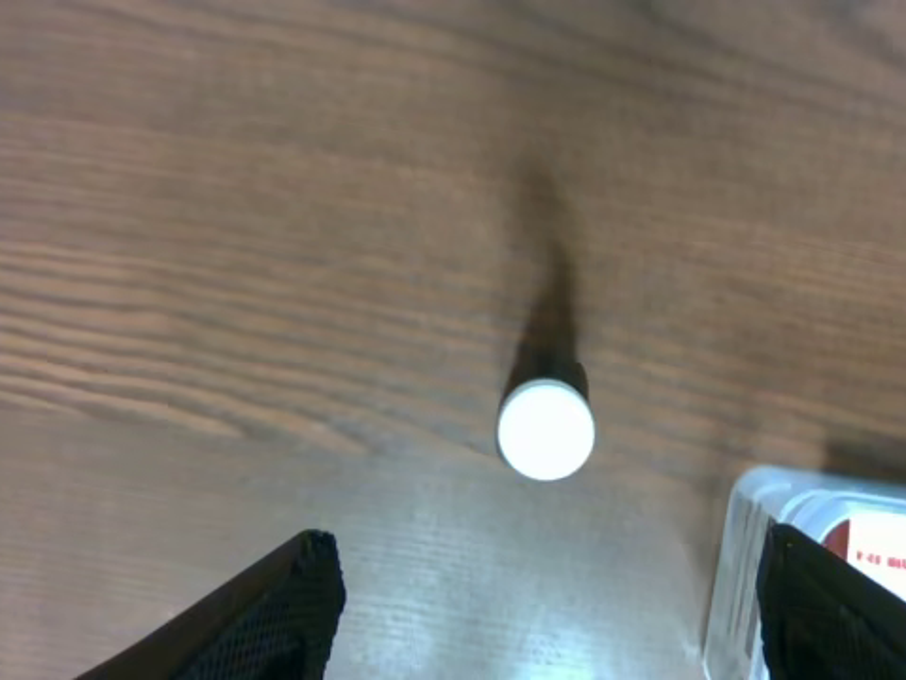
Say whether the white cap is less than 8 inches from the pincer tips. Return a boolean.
true
